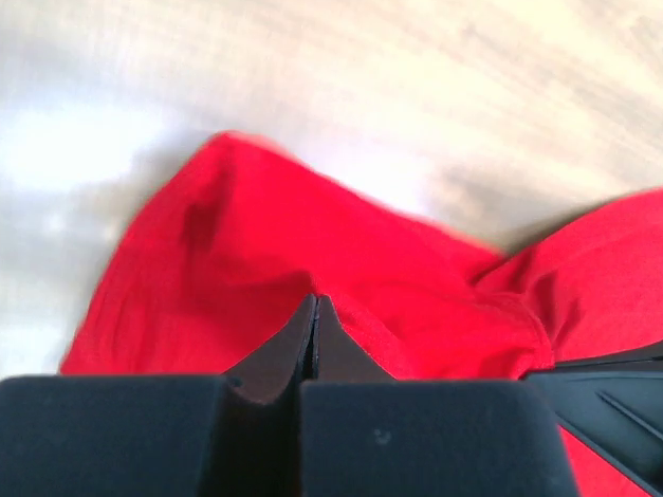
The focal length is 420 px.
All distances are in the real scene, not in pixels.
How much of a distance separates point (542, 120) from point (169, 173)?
0.869ft

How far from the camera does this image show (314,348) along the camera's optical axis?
9.5cm

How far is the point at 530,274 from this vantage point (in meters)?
0.315

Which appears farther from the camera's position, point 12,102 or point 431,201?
point 431,201

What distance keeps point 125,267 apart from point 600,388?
0.240 metres

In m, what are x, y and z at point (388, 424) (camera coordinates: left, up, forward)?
(-0.004, -0.013, 0.031)

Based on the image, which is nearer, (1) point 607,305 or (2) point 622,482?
(1) point 607,305

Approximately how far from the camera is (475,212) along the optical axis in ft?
0.949

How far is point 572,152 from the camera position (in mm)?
324

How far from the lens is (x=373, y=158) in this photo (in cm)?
25.1

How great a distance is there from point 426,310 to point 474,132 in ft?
0.409

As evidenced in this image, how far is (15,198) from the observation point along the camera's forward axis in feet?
0.592

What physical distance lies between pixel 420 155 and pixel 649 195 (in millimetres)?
257

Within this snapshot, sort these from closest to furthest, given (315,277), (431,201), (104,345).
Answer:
1. (104,345)
2. (315,277)
3. (431,201)

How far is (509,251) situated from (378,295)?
0.387 feet

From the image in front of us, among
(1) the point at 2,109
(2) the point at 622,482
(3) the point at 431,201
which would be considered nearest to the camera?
(1) the point at 2,109

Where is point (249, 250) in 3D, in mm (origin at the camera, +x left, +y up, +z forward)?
(44, -1, 222)

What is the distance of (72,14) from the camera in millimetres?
181

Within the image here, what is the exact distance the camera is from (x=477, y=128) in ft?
0.923

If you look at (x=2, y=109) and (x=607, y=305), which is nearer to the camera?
(x=2, y=109)

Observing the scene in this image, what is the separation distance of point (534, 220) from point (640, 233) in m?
0.139

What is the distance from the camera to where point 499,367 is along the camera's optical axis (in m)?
0.301

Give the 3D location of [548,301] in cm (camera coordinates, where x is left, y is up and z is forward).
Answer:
(-17.5, -4.3, 33.0)
